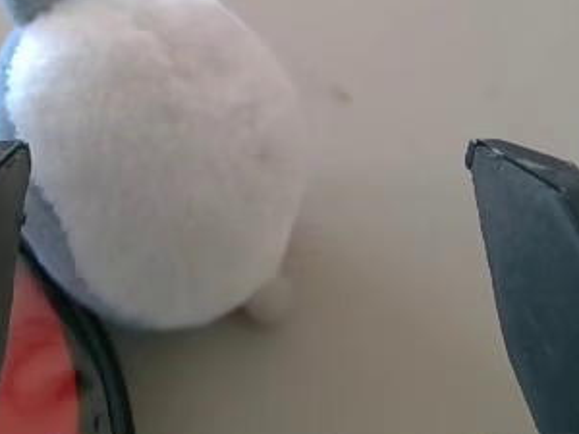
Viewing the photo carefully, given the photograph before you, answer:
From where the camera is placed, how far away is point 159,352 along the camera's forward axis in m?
0.198

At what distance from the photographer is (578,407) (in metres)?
0.094

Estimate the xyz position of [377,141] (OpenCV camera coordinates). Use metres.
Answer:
(0.027, -0.024, 0.246)

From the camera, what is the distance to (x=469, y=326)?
21.4cm

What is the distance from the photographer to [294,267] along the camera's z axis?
0.218 metres

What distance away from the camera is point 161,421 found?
189 millimetres

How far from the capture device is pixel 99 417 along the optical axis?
7.03 inches

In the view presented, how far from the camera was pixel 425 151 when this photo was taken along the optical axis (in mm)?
246

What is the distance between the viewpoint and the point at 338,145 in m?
0.243
